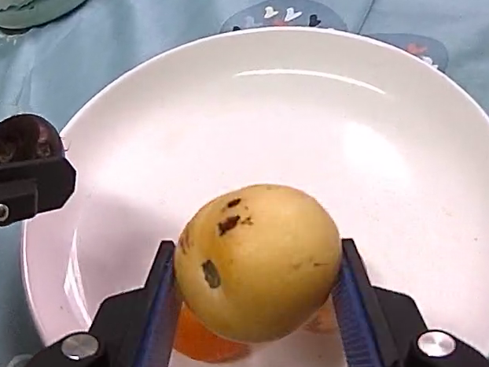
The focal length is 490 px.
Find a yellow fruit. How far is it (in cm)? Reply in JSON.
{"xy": [259, 255], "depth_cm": 9.4}
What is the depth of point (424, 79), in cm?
27.2
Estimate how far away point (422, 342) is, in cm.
7.6
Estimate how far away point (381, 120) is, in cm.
27.9
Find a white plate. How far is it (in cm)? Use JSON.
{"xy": [347, 120], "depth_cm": 28.5}
